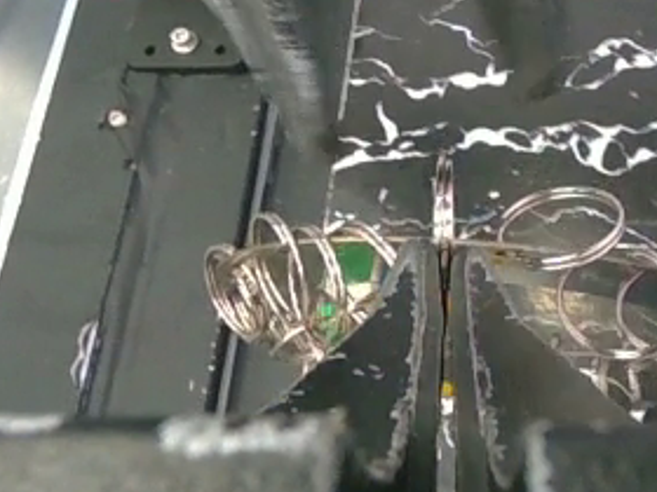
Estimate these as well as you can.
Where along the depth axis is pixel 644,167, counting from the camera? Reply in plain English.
The z-distance from the camera to pixel 644,167 is 420 mm.
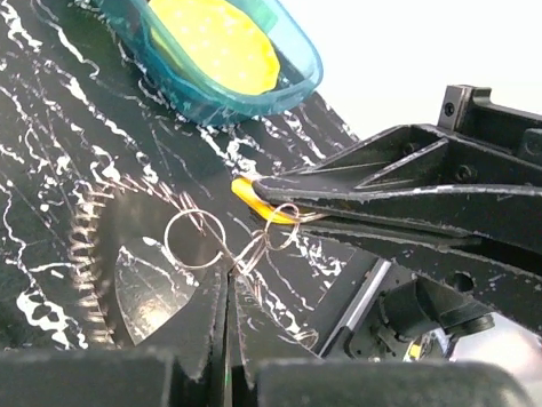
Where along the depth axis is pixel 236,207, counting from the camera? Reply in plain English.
The z-distance from the camera to pixel 236,207 is 523 mm.
